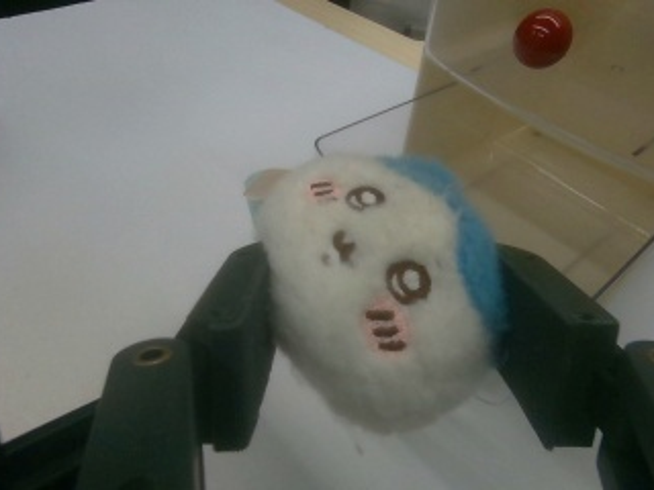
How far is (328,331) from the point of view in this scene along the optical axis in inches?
2.84

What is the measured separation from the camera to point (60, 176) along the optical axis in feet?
0.954

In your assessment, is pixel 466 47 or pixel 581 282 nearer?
pixel 466 47

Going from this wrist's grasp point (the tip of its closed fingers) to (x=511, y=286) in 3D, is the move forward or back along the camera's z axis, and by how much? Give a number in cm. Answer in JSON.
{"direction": "back", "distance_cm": 3.3}

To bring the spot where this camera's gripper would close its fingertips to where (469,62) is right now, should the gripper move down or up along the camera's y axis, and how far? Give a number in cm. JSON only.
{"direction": "up", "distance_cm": 8.6}

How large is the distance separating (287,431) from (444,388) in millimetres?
137

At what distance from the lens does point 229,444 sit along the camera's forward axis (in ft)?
0.231

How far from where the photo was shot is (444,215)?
0.261ft

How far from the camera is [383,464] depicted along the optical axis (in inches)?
7.22

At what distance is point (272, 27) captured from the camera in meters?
0.459

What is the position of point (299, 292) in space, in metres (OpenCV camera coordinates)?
(-0.005, 0.008, 0.076)

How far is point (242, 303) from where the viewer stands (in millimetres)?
71

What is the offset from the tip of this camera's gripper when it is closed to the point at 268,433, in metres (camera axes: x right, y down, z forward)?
(-0.037, 0.074, 0.078)

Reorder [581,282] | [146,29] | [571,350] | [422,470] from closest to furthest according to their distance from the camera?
1. [571,350]
2. [422,470]
3. [581,282]
4. [146,29]

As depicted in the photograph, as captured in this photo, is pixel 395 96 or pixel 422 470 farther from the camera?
pixel 395 96

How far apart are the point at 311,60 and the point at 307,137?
12.4 centimetres

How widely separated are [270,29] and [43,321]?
0.357m

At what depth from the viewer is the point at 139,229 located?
0.862 feet

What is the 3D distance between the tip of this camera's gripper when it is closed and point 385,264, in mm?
38

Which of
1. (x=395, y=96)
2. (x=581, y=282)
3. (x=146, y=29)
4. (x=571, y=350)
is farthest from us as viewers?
(x=146, y=29)

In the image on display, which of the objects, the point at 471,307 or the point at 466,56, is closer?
the point at 471,307

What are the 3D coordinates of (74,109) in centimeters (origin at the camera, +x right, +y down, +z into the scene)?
(-19.1, -10.3, 34.1)

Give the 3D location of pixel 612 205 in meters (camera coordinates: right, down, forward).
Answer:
(0.178, -0.025, 0.270)

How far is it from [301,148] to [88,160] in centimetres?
14.4

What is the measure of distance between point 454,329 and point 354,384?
0.019m

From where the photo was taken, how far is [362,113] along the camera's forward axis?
1.182 ft
